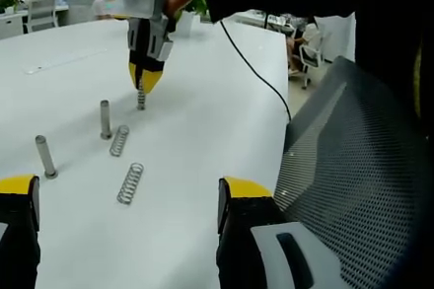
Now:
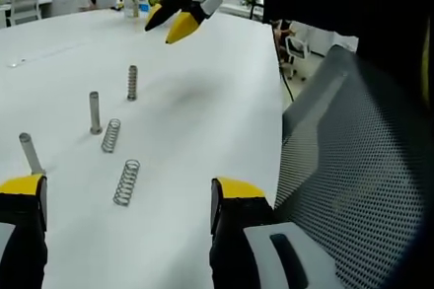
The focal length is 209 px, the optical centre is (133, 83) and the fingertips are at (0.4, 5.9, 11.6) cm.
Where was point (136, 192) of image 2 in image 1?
[138, 193]
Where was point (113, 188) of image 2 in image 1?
[118, 189]
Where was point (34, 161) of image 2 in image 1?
[47, 161]
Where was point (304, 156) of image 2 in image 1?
[304, 165]
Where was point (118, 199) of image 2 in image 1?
[121, 198]
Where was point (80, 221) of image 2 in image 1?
[85, 217]
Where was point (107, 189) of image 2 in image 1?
[111, 190]
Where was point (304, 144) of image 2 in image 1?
[306, 153]
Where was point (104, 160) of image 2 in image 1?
[111, 163]
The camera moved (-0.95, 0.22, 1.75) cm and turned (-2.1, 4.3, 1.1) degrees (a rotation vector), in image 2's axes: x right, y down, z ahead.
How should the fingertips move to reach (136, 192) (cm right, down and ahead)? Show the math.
Match in image 1: (138, 193)
Lens distortion: too large to triangulate
Depth by eye: about 18.7 cm
Right of the camera: about 0.2 cm
Down from the camera: about 10.9 cm
From the fingertips = (right, down, depth) - fingertips = (0.2, 10.9, 18.7) - (0.4, 5.9, 11.6) = (-0.2, 5.0, 7.1) cm
Between the fingers? no
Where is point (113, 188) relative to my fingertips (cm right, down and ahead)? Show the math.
Match in image 1: (118, 189)
Lens distortion: too large to triangulate
Depth by eye: about 19.0 cm
Right of the camera: about -2.0 cm
Down from the camera: about 10.6 cm
From the fingertips = (right, down, depth) - fingertips = (-2.0, 10.6, 19.0) - (0.4, 5.9, 11.6) = (-2.4, 4.7, 7.4) cm
Between the fingers? no
